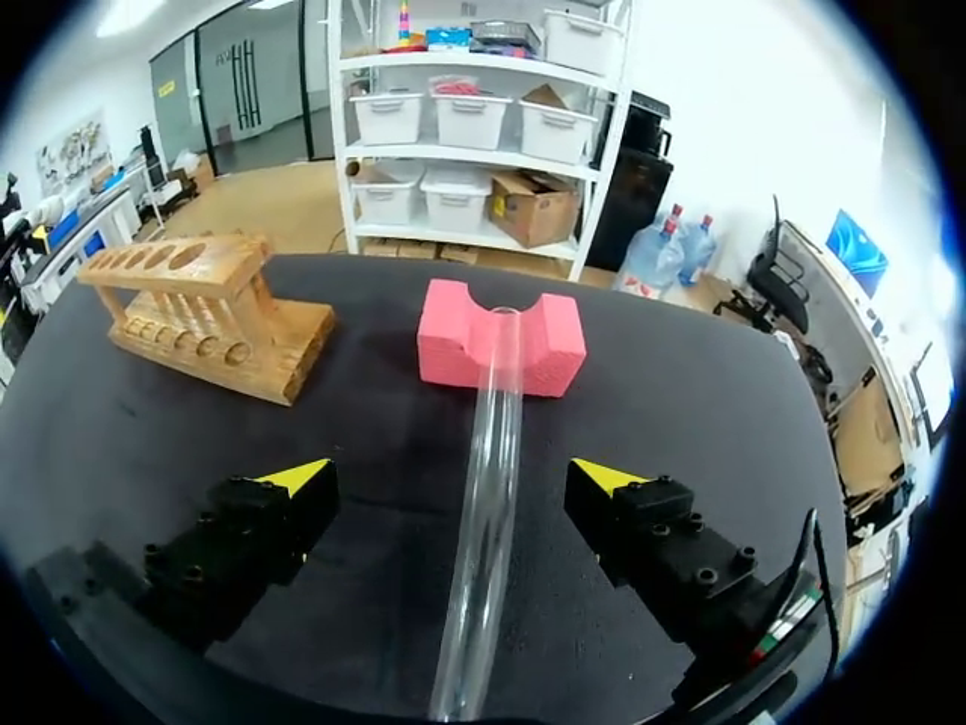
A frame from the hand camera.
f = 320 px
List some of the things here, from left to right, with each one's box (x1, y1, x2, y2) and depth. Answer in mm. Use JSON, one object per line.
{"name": "white plastic bin", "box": [350, 94, 423, 145], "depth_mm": 997}
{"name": "white plastic bin", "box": [353, 160, 424, 225], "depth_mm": 1290}
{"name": "cardboard box", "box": [362, 237, 398, 257], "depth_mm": 1522}
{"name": "cardboard box", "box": [397, 240, 436, 260], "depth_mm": 1525}
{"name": "pink foam block", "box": [418, 279, 586, 397], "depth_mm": 150}
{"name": "white plastic bin", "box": [421, 166, 492, 233], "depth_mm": 1269}
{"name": "white plastic bin", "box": [432, 94, 513, 150], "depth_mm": 987}
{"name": "cardboard box", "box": [439, 245, 478, 264], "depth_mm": 1500}
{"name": "cardboard box", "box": [489, 171, 580, 248], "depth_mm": 1218}
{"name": "white plastic bin", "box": [519, 101, 596, 165], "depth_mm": 975}
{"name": "large plastic water bottle", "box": [613, 218, 684, 299], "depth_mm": 1169}
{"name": "large plastic water bottle", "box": [679, 214, 717, 285], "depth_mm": 1375}

